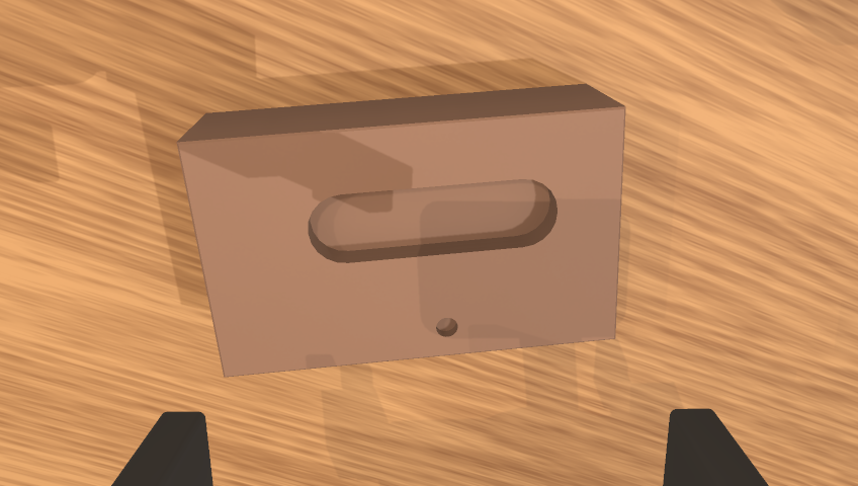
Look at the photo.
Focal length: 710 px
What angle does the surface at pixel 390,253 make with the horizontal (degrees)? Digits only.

90

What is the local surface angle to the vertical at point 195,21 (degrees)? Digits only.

90

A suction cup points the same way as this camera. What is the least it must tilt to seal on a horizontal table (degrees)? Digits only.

23

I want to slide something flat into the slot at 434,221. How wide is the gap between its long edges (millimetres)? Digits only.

17

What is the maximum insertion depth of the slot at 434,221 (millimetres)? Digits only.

8

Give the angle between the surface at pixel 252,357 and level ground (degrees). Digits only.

0

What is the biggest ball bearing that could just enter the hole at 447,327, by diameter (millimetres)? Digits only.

5

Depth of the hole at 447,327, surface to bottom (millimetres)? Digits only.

3

